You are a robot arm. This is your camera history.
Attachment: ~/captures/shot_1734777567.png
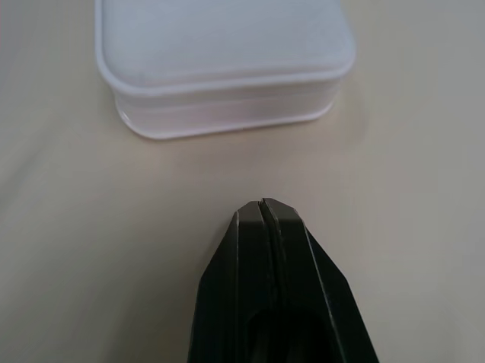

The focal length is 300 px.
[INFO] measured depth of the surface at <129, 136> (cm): 10.8
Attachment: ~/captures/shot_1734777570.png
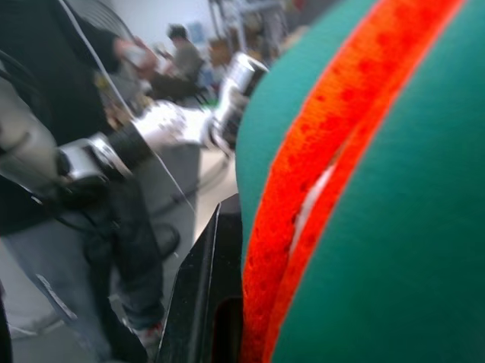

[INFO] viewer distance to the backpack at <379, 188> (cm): 4.9
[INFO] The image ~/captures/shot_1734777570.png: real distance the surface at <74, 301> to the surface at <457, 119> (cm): 85.9
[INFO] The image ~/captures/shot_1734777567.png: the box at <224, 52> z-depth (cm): 8.8
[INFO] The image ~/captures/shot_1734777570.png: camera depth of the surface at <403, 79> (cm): 4.9
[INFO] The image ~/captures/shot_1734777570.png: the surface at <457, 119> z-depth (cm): 4.6
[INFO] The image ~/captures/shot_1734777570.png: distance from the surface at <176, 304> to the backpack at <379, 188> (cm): 4.5
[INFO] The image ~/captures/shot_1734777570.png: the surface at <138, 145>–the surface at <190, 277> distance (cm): 36.1
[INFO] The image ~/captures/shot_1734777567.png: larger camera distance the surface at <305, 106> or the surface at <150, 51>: surface at <305, 106>
